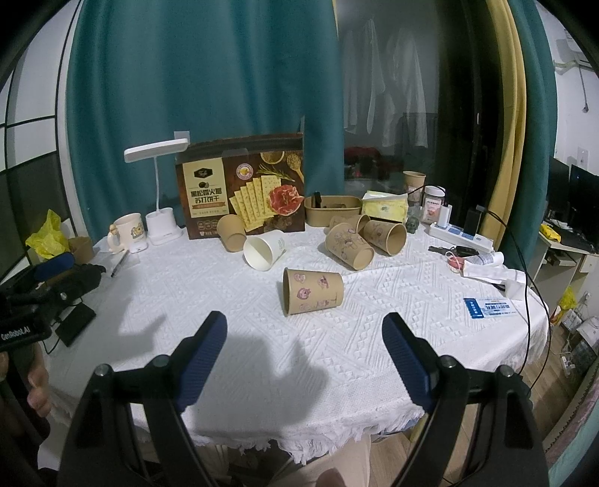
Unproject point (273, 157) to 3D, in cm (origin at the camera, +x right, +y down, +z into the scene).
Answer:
(-7.0, -22.2, 50.8)

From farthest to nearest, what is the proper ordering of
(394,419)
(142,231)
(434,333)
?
(142,231) > (434,333) > (394,419)

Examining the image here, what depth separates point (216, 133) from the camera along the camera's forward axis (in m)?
0.559

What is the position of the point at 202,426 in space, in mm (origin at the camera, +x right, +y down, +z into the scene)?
(-113, 198, 182)

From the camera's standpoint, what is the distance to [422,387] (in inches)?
2.47

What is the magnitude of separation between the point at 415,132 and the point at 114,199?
61.32 inches

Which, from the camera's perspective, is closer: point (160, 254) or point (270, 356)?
point (270, 356)

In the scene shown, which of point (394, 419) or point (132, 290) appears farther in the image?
point (132, 290)

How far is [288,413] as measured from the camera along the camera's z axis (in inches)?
8.16

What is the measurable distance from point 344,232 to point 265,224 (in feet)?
0.749

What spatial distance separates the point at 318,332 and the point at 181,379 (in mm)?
271

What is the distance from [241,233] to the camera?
1.666ft

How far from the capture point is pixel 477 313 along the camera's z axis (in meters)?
0.302

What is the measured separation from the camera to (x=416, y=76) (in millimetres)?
974

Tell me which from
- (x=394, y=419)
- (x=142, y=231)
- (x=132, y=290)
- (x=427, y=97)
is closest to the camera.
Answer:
(x=394, y=419)

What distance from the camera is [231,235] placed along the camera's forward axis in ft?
1.633

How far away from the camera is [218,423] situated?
18.9 centimetres

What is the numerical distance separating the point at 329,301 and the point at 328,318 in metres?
0.031

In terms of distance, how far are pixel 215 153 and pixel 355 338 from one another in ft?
1.612

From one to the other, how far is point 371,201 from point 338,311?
337 mm

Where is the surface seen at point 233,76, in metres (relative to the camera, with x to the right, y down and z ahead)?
(-0.191, -0.482, 0.476)

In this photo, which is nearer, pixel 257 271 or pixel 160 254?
pixel 257 271

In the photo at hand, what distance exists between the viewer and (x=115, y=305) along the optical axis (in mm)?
334
